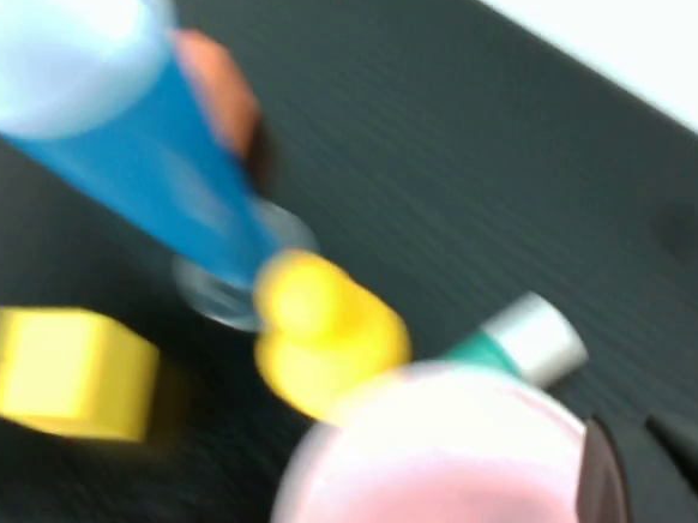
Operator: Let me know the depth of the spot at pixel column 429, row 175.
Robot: I'd say 30.2 centimeters.
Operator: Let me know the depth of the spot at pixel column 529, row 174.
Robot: I'd say 29.4 centimeters.
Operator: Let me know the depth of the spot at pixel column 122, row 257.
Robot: I'd say 31.4 centimeters.
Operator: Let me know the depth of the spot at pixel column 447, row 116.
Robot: I'd say 31.2 centimeters.
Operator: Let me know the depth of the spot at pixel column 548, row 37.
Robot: I'd say 32.3 centimeters.
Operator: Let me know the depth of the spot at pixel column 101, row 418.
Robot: I'd say 25.6 centimeters.
